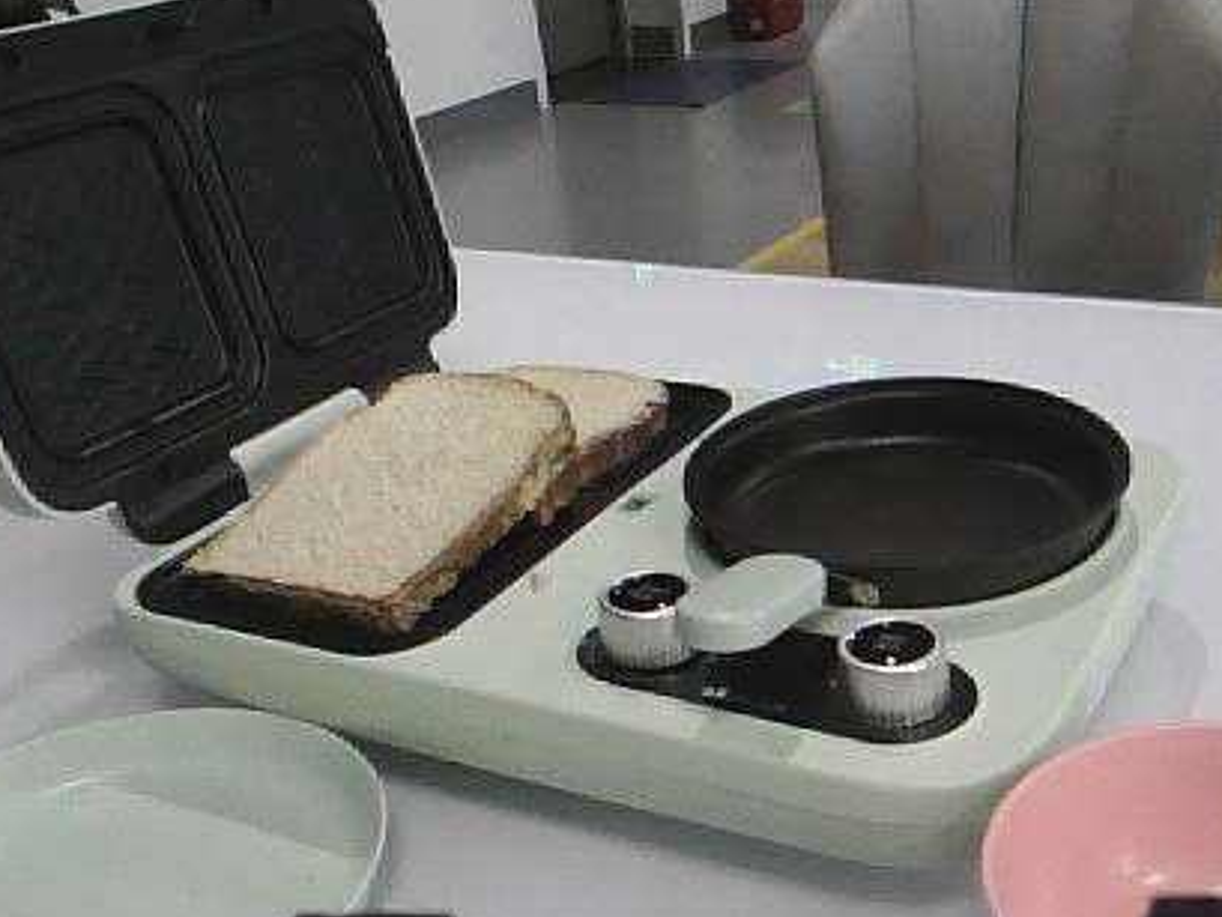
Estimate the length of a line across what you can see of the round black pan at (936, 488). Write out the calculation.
Physical span ≈ 15.7 cm
Opposite edges: (685, 491), (1121, 491)
Span in pixels = 1121 − 685 = 436 px
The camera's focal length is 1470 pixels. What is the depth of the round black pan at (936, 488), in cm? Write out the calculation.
Depth = focal length × physical span ÷ span in pixels = 1470 × 15.7 ÷ 436 = 52.9 cm
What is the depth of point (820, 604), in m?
0.45
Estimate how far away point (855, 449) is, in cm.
60.7
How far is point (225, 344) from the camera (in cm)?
60.2
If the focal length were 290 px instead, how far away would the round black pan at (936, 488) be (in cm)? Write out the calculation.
Depth = focal length × physical span ÷ span in pixels = 290 × 15.7 ÷ 436 = 10.4 cm
